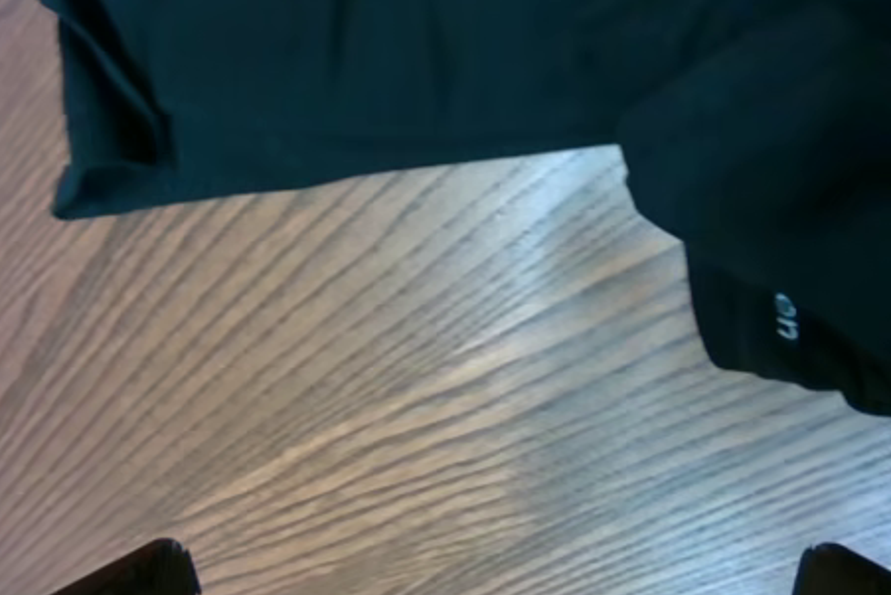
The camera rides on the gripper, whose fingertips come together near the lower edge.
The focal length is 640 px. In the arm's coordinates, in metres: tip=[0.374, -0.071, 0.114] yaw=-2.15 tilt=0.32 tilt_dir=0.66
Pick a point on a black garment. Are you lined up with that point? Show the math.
Black garment: pixel (870, 135)
Where the gripper would land: (612, 333)
Error right in the picture ~ 0.056 m
Error up in the picture ~ 0.063 m
Picture right, in the arm's axes = (cos(yaw), sin(yaw)) = (cos(-2.15), sin(-2.15)) = (-0.547, -0.837)
Picture up, in the arm's axes = (-sin(yaw), cos(yaw)) = (0.837, -0.547)
Move = error right * picture right + error up * picture up = 0.056 * (-0.547, -0.837) + 0.063 * (0.837, -0.547) = (0.022, -0.081) m
Goal = tip + move = (0.374, -0.071) + (0.022, -0.081) = (0.396, -0.152) m
Distance to move = sqrt(0.022**2 + (-0.081)**2) = 0.084 m
Lined up (within 0.02 m)? 0.084 >= 0.02, so no
